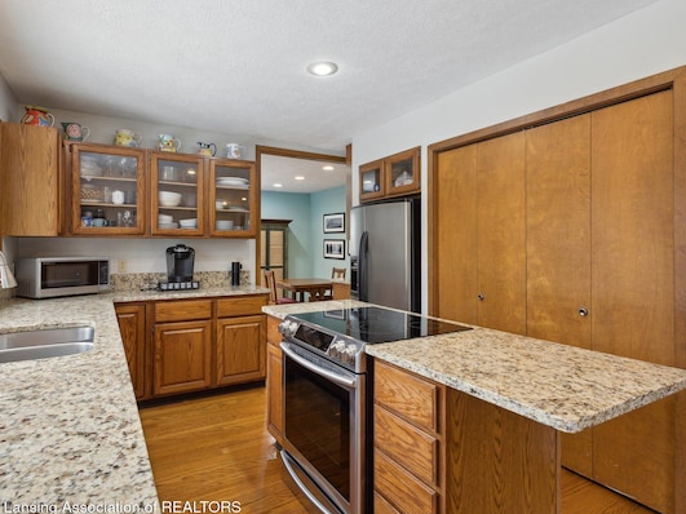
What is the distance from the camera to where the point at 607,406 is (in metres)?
1.04

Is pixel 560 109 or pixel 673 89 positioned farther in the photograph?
pixel 560 109

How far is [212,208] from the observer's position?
3.56 meters

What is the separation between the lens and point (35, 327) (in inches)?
73.4

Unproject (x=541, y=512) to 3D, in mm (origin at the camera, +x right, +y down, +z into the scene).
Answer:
(671, 865, 1424)

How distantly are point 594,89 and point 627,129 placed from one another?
278 mm

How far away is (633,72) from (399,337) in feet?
5.67

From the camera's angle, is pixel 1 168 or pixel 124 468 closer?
pixel 124 468

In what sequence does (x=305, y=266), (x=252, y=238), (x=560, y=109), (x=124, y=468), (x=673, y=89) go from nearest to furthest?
(x=124, y=468)
(x=673, y=89)
(x=560, y=109)
(x=252, y=238)
(x=305, y=266)

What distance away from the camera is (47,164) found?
2755mm

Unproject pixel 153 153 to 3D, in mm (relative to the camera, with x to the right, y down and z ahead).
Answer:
(-1585, -866, 3306)

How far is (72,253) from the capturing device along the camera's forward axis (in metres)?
3.29

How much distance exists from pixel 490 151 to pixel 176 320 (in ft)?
8.67

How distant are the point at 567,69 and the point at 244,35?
5.83 feet

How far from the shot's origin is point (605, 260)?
2.19 metres

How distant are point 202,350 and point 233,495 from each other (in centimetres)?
146

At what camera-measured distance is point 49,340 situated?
191 cm

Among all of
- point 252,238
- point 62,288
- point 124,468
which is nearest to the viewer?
point 124,468

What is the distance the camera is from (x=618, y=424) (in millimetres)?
2127

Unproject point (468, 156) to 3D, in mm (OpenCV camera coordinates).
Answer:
(887, -715, 2965)

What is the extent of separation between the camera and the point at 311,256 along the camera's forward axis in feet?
28.4

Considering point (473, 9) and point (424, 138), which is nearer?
point (473, 9)

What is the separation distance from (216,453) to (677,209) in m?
2.69
